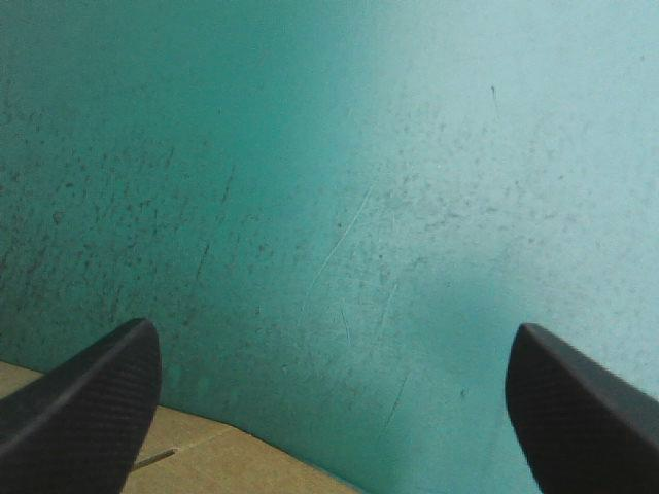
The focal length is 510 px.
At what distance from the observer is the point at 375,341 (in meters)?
0.292

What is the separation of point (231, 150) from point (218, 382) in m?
0.146

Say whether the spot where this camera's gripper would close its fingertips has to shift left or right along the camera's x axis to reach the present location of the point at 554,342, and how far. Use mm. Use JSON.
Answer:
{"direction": "right", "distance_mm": 46}

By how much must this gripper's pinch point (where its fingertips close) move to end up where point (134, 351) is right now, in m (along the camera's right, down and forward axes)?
(-0.042, -0.005, -0.016)

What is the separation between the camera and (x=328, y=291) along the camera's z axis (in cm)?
30.2

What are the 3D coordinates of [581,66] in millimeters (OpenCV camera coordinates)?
(138, -85, 280)

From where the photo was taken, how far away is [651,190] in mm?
263

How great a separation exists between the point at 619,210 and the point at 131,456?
255mm

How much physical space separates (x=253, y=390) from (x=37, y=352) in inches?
6.31

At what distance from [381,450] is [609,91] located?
0.231m

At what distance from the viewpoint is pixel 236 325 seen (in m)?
0.316

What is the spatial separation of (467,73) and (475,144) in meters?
0.042

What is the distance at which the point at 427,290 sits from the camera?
287 millimetres

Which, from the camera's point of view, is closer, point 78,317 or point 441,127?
point 441,127

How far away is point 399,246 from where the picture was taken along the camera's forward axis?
294mm

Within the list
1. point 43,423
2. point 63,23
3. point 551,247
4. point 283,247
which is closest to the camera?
point 43,423

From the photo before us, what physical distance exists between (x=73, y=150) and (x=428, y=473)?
12.24 inches

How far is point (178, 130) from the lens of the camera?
34.1 cm

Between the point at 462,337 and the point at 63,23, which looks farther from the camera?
the point at 63,23

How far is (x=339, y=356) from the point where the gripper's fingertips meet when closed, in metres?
0.180

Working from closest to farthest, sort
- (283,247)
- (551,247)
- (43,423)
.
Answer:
1. (43,423)
2. (551,247)
3. (283,247)

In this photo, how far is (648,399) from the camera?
3.41 inches

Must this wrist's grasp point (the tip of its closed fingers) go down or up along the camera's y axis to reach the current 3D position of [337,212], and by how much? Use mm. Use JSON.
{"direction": "up", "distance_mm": 39}

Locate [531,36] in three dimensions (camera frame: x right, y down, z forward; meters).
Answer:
(0.114, -0.105, 0.288)

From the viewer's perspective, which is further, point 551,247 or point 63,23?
point 63,23

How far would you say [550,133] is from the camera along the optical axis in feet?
0.917

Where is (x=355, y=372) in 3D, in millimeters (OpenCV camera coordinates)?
(16, 86, 293)
